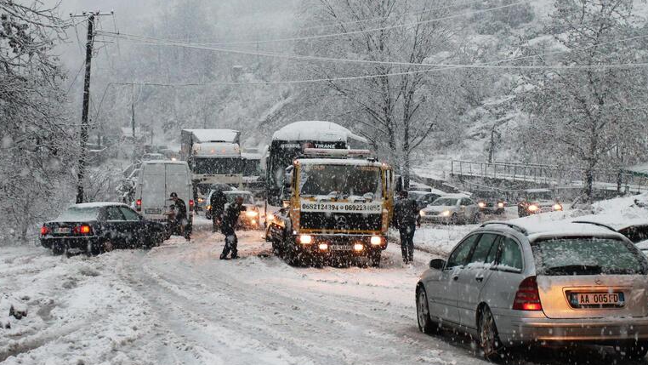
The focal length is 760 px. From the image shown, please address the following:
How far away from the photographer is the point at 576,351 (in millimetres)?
8601

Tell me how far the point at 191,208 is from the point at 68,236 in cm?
857

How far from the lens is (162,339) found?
29.7ft

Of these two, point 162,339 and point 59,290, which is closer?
point 162,339

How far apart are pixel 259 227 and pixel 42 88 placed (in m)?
17.2

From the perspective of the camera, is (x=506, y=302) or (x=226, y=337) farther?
(x=226, y=337)

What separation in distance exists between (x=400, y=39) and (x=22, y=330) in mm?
31848

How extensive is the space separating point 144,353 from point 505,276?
393cm

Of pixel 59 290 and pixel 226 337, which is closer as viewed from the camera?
pixel 226 337

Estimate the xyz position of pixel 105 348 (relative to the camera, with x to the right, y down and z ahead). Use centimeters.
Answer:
(-239, 182, 833)

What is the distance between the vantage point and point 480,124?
65412 mm

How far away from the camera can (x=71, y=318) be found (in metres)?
10.4

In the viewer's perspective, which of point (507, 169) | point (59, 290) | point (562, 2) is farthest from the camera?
point (507, 169)

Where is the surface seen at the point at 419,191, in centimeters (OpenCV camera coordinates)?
(539, 48, 4275)

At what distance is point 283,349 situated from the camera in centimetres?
846

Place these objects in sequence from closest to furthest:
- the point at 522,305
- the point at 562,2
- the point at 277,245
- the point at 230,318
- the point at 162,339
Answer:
1. the point at 522,305
2. the point at 162,339
3. the point at 230,318
4. the point at 277,245
5. the point at 562,2

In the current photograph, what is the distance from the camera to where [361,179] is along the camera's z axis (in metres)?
19.0

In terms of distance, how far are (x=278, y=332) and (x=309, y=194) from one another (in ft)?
30.5

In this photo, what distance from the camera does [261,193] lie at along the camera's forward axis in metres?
50.6

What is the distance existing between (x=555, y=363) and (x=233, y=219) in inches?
519

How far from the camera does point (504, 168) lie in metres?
52.6

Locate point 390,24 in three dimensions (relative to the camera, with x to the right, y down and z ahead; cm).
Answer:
(341, -808, 3873)

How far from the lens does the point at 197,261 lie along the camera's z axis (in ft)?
64.6
